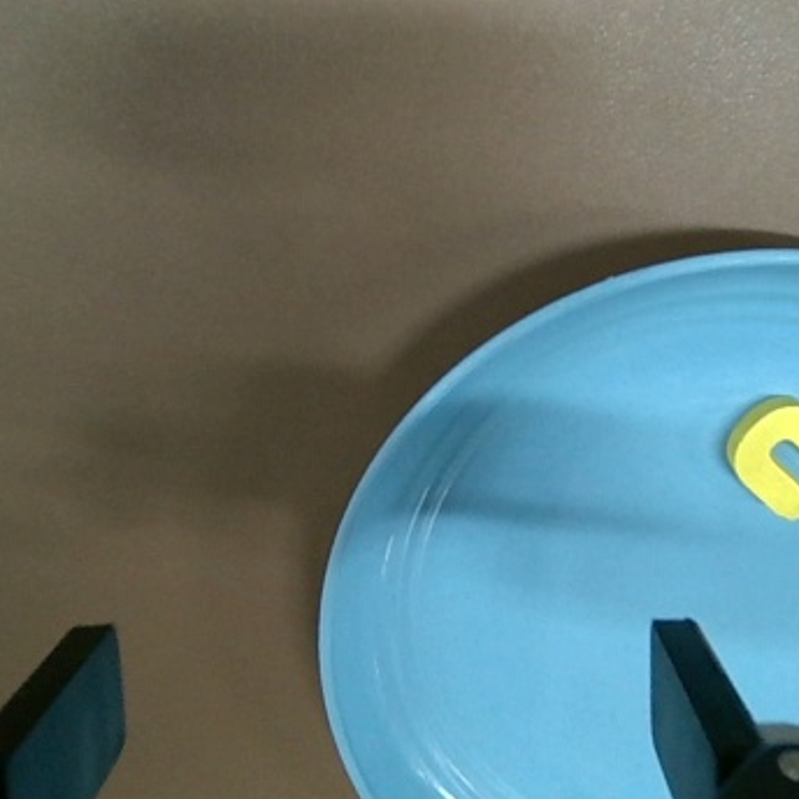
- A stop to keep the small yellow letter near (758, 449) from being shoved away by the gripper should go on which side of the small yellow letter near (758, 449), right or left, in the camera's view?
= right
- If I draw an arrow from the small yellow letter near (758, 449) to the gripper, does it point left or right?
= left
